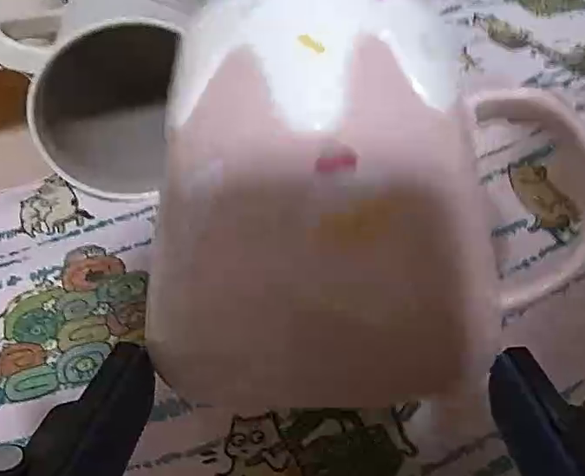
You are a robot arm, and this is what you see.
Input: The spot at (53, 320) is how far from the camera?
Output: 188 mm
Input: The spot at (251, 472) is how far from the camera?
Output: 145 mm
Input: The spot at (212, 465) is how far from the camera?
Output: 148 mm
